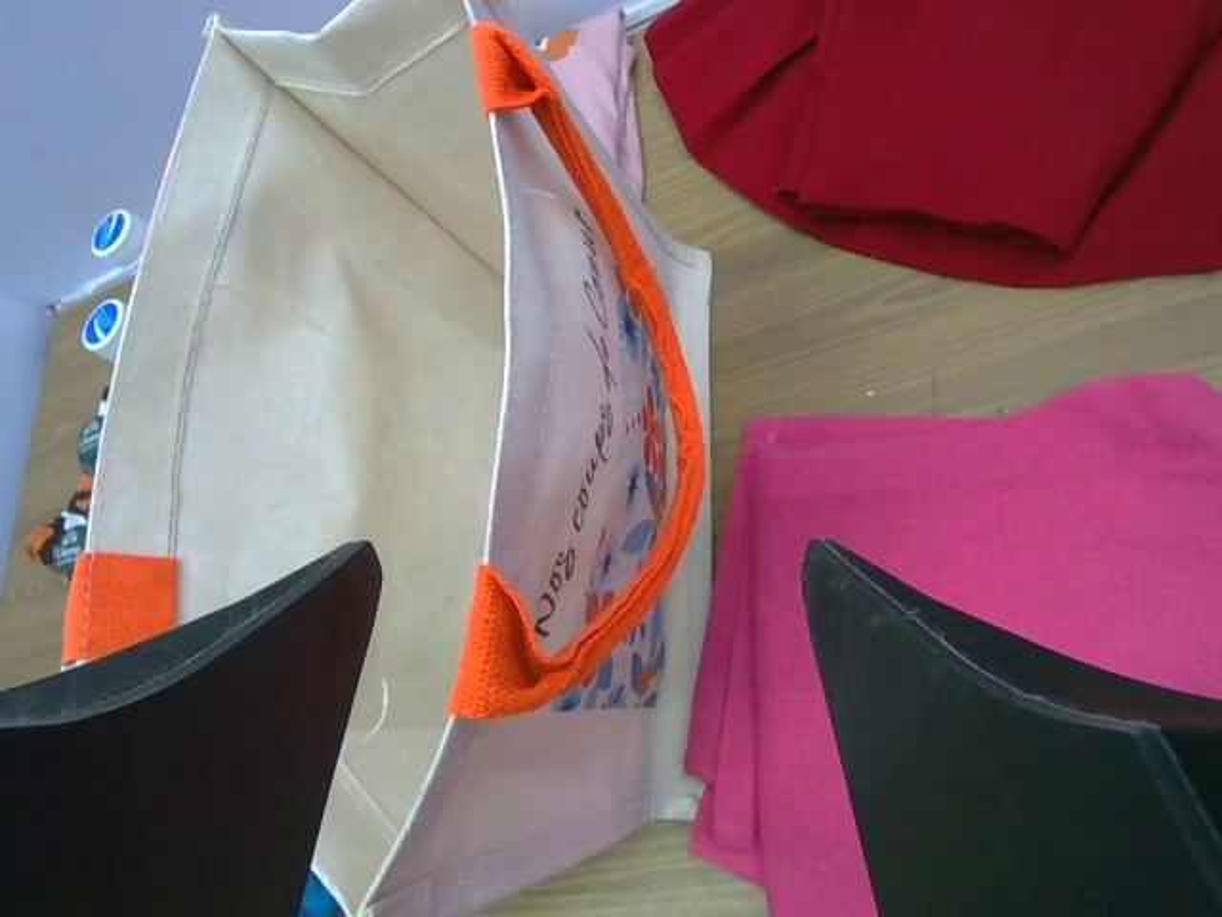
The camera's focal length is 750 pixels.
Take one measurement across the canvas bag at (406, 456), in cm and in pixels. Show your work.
Real span ≈ 23.4 cm
Edges: (104, 441), (703, 472)
Span in the image = √((703 − 104)² + (472 − 441)²) = 600 px
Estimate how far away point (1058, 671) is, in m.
0.081
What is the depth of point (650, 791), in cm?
38.3
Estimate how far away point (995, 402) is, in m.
0.395
